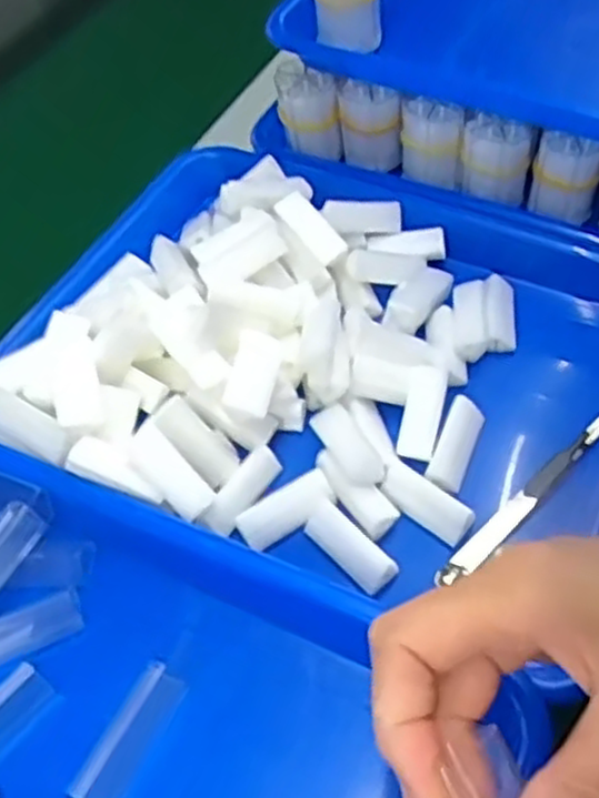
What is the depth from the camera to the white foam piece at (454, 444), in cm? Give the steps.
Edges: (472, 400), (438, 486)
Real size across the view: about 4.6 cm
Size in pixels = sqrt((472 - 438)^2 + (486 - 400)^2) = 92 px
Focal length: about 830 px
Depth = focal length * real size / size in pixels = 830 * 4.6 / 92 = 41.5 cm
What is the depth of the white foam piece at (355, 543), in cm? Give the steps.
Edges: (313, 509), (388, 584)
Real size across the view: about 4.8 cm
Size in pixels = sqrt((388 - 313)^2 + (584 - 509)^2) = 106 px
Depth = focal length * real size / size in pixels = 830 * 4.8 / 106 = 37.6 cm
